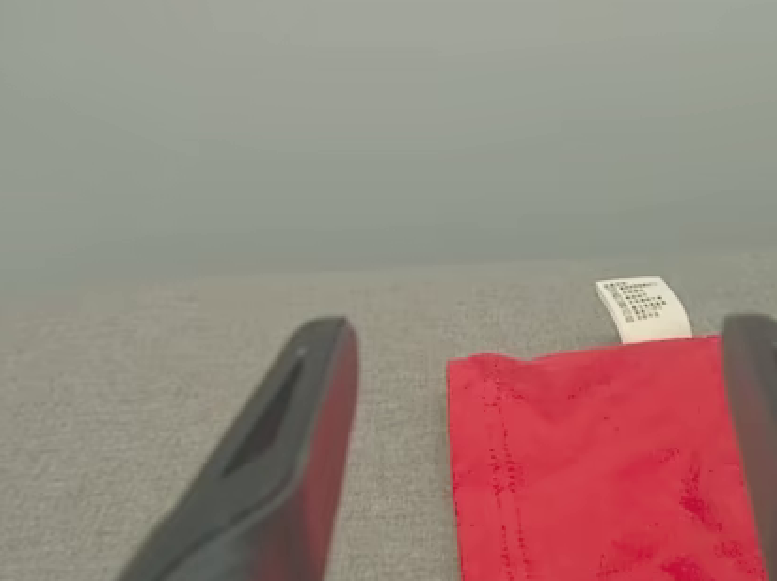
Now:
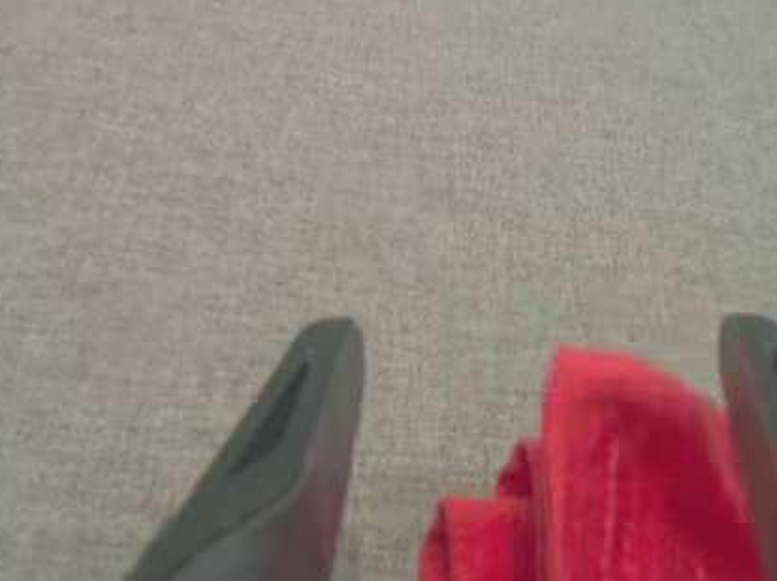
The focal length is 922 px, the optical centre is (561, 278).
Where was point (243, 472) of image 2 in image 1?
on the gripper
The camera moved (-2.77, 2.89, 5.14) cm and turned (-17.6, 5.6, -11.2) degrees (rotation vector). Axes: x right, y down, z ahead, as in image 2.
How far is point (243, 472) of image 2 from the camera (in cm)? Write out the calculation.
Match in image 1: it moves with the camera, so can't triangulate
Depth by eye ≈ 8.2 cm
